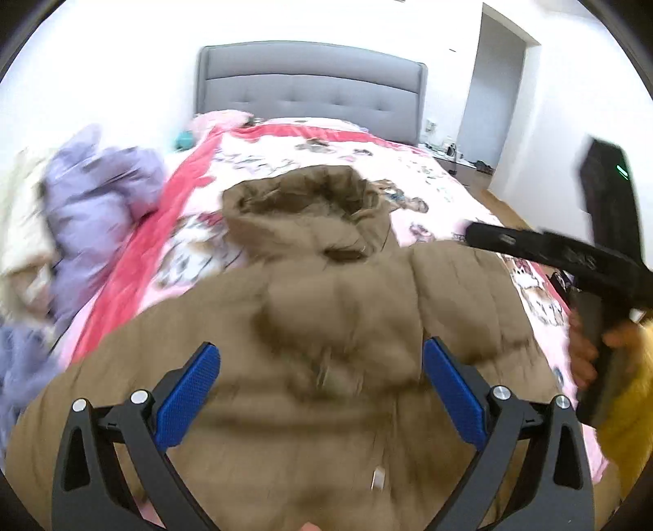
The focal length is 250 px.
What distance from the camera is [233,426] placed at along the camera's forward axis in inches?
7.05

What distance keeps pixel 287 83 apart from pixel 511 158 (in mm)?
2352

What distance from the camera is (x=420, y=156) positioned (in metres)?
1.21

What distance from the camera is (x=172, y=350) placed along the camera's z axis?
0.691ft

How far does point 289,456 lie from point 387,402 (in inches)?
4.17

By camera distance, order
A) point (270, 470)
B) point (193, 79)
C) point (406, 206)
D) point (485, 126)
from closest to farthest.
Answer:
1. point (270, 470)
2. point (406, 206)
3. point (193, 79)
4. point (485, 126)

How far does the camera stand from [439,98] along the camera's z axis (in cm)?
153.2

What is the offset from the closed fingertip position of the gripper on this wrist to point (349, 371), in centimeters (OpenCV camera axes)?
(2.5, 5.7, 9.7)

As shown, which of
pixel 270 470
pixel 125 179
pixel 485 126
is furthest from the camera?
pixel 485 126

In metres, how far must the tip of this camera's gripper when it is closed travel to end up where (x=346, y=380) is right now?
0.11

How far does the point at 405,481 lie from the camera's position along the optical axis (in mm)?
156

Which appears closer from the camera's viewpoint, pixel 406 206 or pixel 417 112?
pixel 406 206

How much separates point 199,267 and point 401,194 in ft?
1.96

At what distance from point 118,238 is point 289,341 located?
428mm

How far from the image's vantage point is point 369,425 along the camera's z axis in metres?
0.20

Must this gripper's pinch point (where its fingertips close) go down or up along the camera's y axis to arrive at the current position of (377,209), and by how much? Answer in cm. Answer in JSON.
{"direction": "up", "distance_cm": 15.8}

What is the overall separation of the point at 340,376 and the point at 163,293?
0.31 meters

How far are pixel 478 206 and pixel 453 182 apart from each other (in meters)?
0.20

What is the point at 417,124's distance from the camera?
1521mm

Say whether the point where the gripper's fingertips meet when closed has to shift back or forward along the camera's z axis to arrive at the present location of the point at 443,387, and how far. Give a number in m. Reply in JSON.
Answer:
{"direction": "back", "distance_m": 0.044}

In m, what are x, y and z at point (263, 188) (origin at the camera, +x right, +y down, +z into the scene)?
(-0.122, -0.177, 0.482)

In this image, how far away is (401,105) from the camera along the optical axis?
4.712 feet

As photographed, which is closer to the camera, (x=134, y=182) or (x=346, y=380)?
(x=346, y=380)

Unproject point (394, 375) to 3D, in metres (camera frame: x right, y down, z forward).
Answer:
(0.072, 0.100, 0.233)

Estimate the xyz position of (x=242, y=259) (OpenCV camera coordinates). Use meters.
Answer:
(-0.141, -0.028, 0.424)

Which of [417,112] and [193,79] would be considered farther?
[417,112]

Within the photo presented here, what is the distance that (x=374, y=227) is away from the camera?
0.42 m
